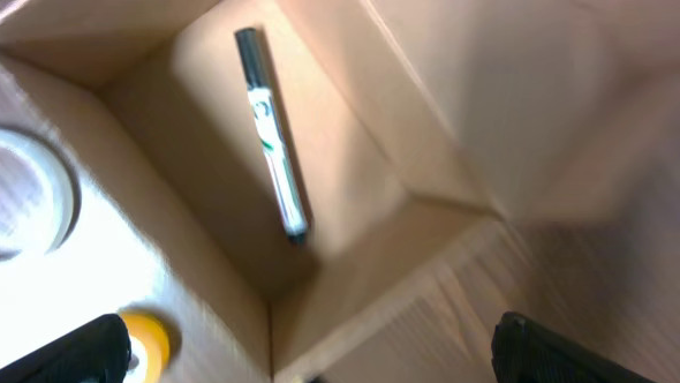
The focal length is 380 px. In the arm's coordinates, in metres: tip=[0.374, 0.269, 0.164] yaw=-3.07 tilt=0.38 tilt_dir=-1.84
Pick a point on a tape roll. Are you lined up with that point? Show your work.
Tape roll: pixel (148, 335)
Where the gripper would land: (276, 237)
Error right in the picture ~ -0.088 m
Error up in the picture ~ -0.065 m
Picture right, in the arm's axes = (cos(yaw), sin(yaw)) = (cos(-3.07), sin(-3.07)) = (-0.997, -0.072)
Picture up, in the arm's axes = (-sin(yaw), cos(yaw)) = (0.072, -0.997)
Move = error right * picture right + error up * picture up = -0.088 * (-0.997, -0.072) + (-0.065) * (0.072, -0.997) = (0.083, 0.071) m
Goal = tip + move = (0.374, 0.269) + (0.083, 0.071) = (0.457, 0.340) m
Length of the move = sqrt(0.083**2 + 0.071**2) = 0.109 m
Lined up (within 0.02 m)? 0.109 >= 0.02, so no
